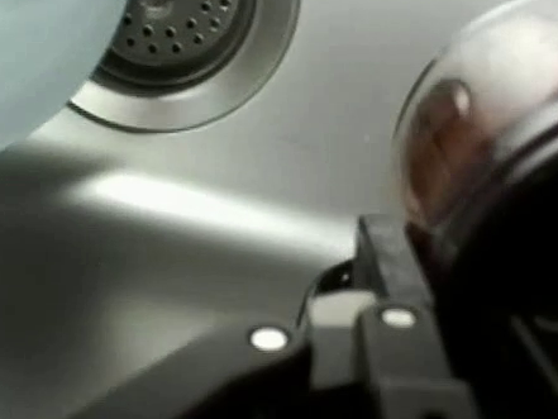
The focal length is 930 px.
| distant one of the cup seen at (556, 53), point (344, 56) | point (344, 56) |
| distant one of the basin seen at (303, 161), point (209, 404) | basin seen at (303, 161) |
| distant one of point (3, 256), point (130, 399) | point (3, 256) |
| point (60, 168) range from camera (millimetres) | 390 |
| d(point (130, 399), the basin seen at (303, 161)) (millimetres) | 283 |
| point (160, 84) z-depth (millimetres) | 378 |
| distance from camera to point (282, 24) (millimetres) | 369 |
